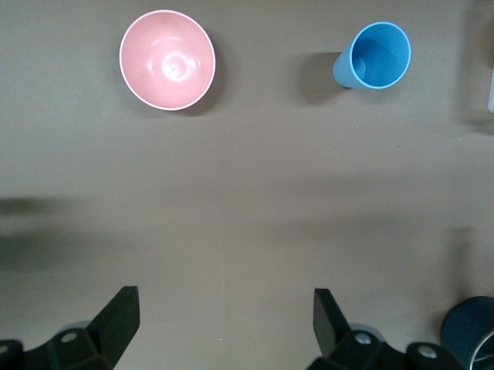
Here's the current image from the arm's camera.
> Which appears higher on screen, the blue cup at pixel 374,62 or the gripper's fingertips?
The blue cup at pixel 374,62
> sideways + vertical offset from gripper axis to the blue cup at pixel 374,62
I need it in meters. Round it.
0.21m right, 0.22m up
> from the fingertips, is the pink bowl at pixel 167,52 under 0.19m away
No
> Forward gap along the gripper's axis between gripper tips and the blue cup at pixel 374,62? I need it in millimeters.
328mm
